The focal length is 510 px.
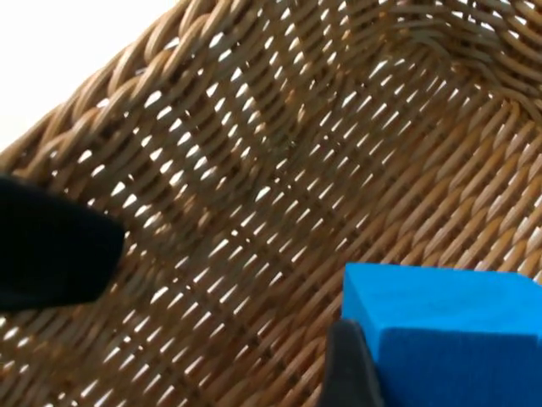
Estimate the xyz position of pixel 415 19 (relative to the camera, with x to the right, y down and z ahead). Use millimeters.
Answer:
(61, -83, 217)

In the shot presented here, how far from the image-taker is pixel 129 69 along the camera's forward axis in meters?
0.147

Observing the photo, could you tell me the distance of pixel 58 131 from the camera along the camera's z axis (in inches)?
5.47

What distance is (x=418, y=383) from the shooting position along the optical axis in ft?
0.321

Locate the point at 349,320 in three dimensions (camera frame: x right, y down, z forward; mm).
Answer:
(18, 23, 117)

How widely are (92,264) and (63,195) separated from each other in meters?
0.022

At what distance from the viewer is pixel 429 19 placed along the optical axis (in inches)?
8.54

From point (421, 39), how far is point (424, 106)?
2.8 cm

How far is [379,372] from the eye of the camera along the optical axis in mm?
98

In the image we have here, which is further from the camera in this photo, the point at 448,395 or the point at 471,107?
the point at 471,107

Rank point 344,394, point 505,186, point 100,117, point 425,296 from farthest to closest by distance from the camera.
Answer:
point 505,186
point 100,117
point 425,296
point 344,394

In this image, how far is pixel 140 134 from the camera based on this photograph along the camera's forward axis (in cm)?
15.8

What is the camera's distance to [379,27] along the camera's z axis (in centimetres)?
21.6

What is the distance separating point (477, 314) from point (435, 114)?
143mm

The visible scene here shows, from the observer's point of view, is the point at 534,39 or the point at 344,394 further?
the point at 534,39

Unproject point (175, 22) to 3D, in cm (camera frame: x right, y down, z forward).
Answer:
(-2.8, -5.8, 15.5)

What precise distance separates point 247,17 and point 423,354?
0.396 ft

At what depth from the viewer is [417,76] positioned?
23.0 centimetres

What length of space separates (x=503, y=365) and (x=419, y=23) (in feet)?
0.534

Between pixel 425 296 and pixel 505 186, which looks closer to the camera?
pixel 425 296

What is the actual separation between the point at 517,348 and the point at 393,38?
159mm

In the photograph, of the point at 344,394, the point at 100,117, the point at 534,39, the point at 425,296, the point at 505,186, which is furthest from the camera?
the point at 505,186

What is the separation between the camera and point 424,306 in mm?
113
